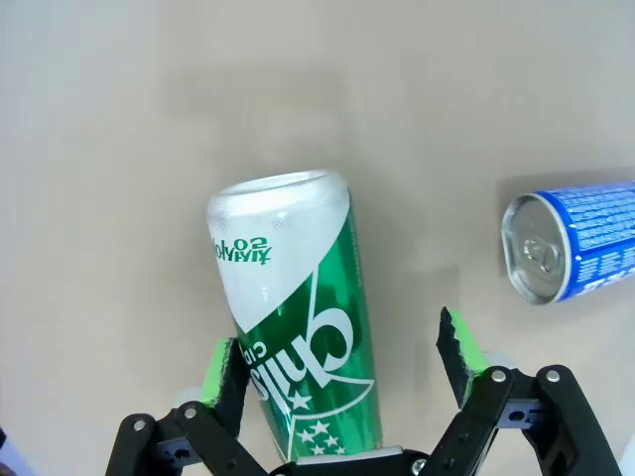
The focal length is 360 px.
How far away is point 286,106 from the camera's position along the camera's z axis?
145 millimetres

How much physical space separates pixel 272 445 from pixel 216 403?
0.112 metres

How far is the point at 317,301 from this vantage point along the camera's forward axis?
0.112 meters

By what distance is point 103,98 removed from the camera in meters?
0.135

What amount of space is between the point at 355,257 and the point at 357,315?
20 mm

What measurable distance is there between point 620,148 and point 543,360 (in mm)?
146

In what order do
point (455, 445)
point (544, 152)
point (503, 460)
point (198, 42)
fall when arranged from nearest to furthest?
point (455, 445)
point (198, 42)
point (544, 152)
point (503, 460)

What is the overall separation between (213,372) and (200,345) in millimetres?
56

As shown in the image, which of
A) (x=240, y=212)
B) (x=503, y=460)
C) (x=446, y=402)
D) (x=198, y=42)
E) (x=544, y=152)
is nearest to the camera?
(x=240, y=212)

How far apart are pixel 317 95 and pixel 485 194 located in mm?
93

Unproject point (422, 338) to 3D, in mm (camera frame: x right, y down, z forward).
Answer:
(54, 49, 178)

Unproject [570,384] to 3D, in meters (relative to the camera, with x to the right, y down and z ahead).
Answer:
(0.075, 0.041, 0.082)

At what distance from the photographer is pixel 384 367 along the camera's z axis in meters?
0.180

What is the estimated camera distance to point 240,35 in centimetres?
13.5

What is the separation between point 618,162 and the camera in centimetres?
16.4

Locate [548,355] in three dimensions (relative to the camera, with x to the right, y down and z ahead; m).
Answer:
(0.149, 0.072, 0.193)

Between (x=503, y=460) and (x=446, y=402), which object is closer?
(x=446, y=402)

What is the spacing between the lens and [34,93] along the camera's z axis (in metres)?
0.128

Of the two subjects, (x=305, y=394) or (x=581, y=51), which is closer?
(x=305, y=394)

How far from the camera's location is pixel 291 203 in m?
0.105

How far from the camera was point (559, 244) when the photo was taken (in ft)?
0.406

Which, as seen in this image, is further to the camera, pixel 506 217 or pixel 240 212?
pixel 506 217

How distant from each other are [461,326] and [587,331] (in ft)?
0.503
